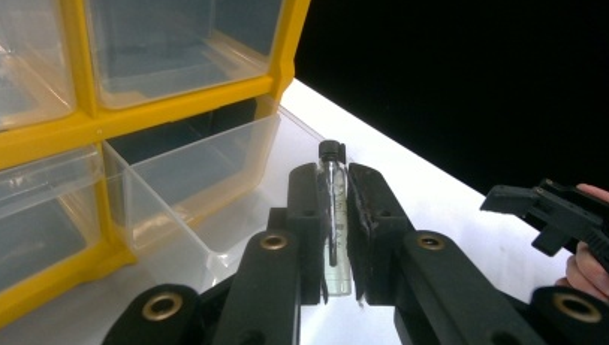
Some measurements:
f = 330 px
Check: the surface at [519, 138] nearer than 28 cm to camera?
a: No
b: Yes
=> a
what is distance of the surface at [569, 199] to the camera
a: 15.9 cm
b: 26.4 cm
=> b
Given 10 cm, is the surface at [316, 208] nearer the camera than that?
a: Yes
b: No
=> a
